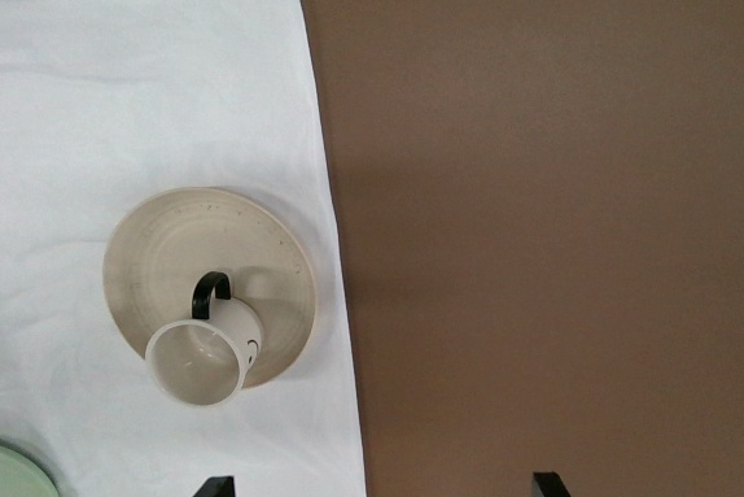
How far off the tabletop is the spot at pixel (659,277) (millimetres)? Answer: 0 millimetres.
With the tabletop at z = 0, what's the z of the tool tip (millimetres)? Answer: 387 millimetres.
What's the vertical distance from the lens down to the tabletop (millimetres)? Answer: 522 millimetres.
